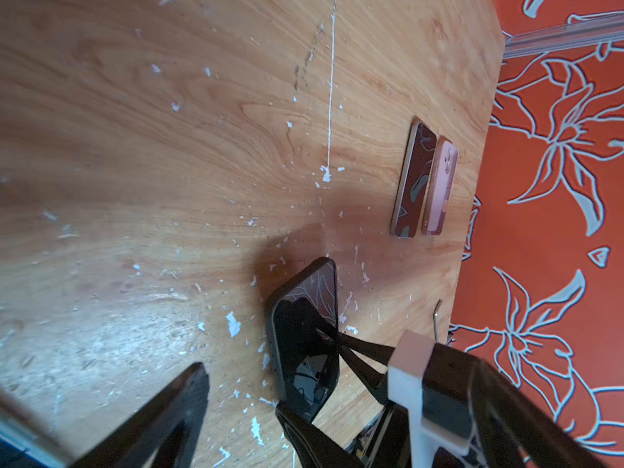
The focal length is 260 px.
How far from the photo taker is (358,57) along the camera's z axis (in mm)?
240

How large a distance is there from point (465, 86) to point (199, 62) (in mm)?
467

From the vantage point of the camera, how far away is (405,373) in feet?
0.47

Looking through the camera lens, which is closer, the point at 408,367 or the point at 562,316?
the point at 408,367

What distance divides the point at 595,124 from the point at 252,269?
2.528ft

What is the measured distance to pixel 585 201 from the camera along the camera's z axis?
52.7 cm

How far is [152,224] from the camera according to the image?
15.6 cm

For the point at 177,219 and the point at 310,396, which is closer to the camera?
the point at 177,219

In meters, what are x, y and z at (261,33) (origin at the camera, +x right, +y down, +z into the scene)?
(-0.032, -0.125, 0.174)

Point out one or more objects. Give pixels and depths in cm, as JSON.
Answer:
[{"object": "dark-cased phone", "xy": [305, 336], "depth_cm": 22.1}]

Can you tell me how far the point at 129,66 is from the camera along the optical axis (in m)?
0.13

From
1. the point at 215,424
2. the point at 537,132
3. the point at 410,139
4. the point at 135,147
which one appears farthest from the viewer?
the point at 537,132

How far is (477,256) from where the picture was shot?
68.7cm

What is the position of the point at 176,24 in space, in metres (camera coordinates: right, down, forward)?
(-0.071, -0.104, 0.143)

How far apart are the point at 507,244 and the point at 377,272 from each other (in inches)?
19.95

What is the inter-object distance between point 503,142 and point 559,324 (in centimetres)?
43.2

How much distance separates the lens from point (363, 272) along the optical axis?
1.060 feet

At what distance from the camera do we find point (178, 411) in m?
0.08
